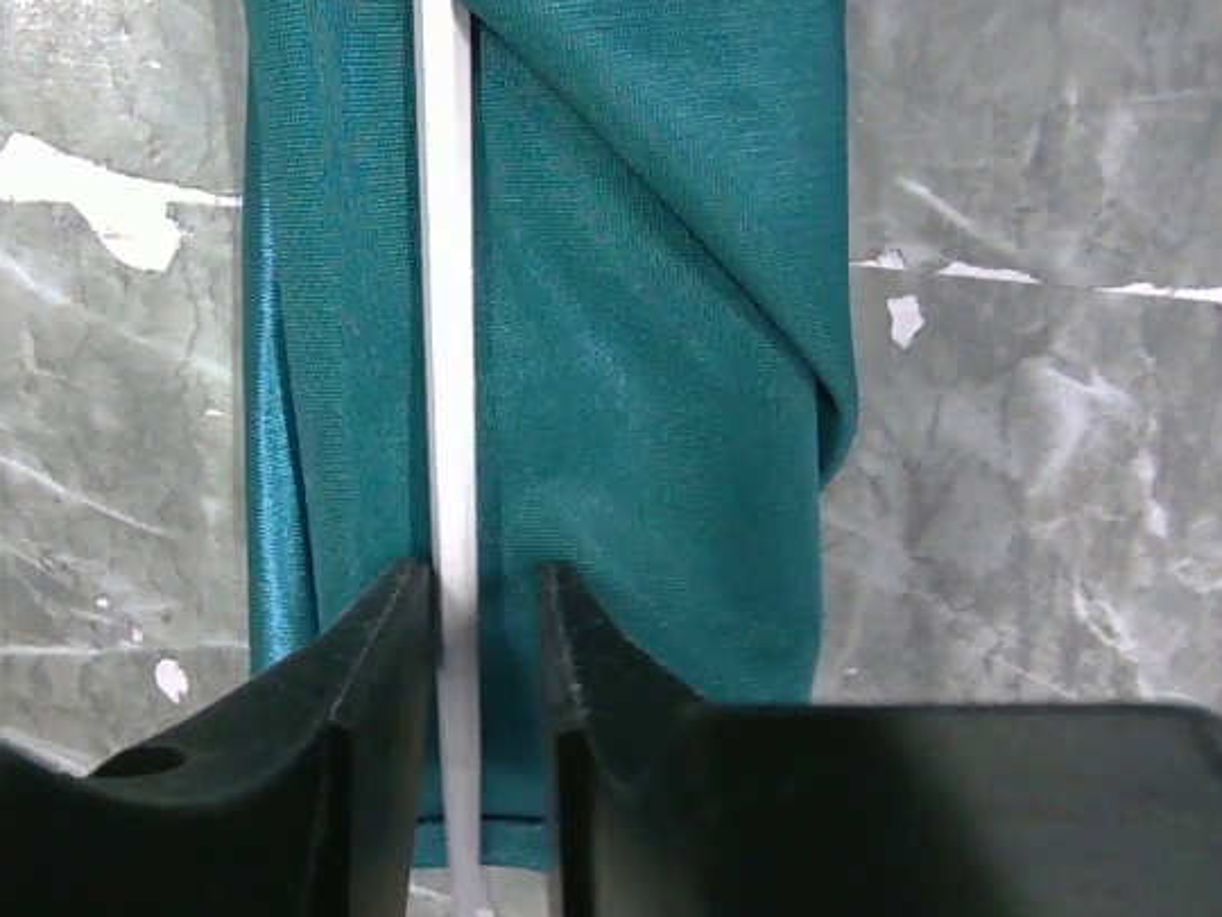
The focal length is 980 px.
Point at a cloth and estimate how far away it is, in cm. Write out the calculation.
Location: (668, 388)
Edges: (247, 397), (854, 388)
Span in the image = sqrt((854 - 247)**2 + (397 - 388)**2) = 607 px
Real span ~ 9.0 cm
Distance = focal length * real span / span in the image = 980 * 9.0 / 607 = 14.5 cm
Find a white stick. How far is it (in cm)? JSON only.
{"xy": [442, 19], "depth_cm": 12.4}
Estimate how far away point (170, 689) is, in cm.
17.5
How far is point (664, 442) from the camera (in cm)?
14.0
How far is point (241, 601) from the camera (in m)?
0.171
